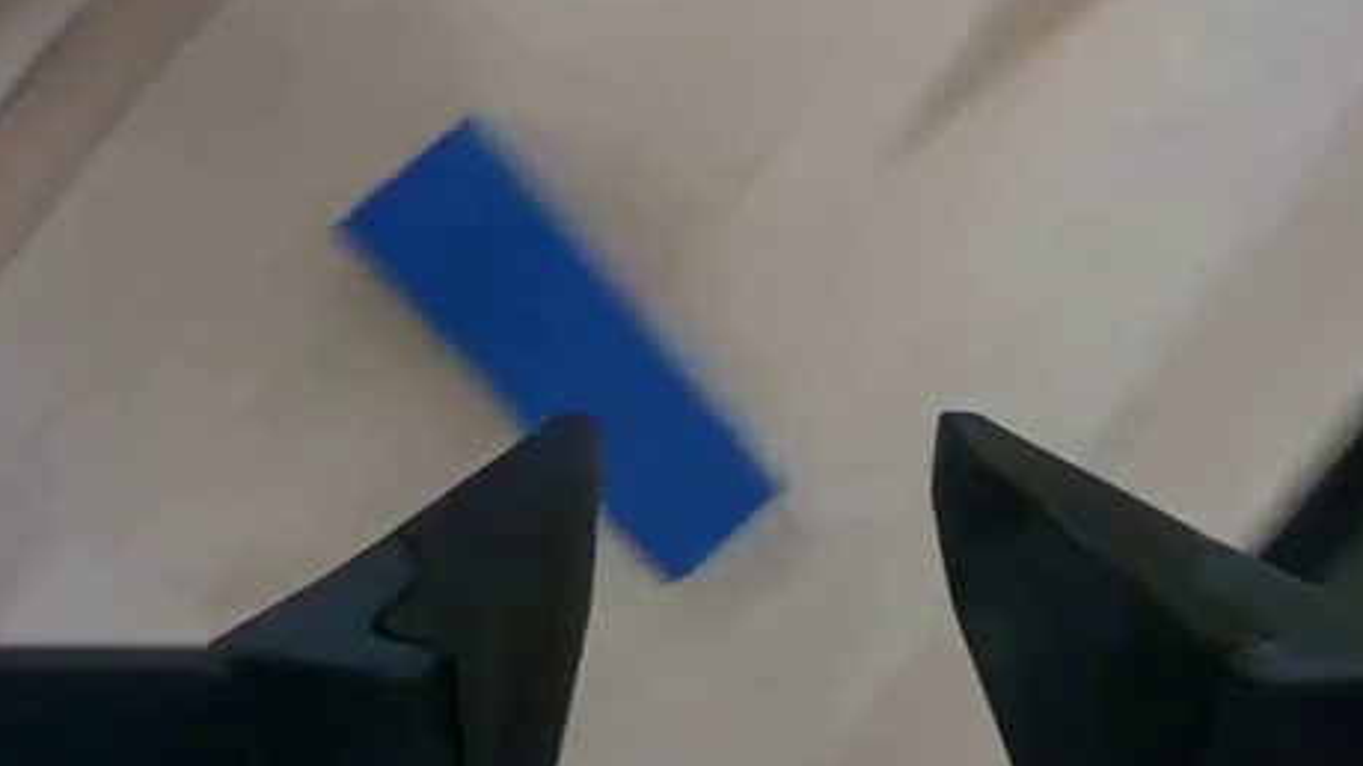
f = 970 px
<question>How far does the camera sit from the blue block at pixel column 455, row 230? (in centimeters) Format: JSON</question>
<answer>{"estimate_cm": 13.3}</answer>
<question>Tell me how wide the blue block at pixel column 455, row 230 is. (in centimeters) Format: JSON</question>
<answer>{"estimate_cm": 2.3}</answer>
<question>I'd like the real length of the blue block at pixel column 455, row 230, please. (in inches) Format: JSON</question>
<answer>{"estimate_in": 3.0}</answer>
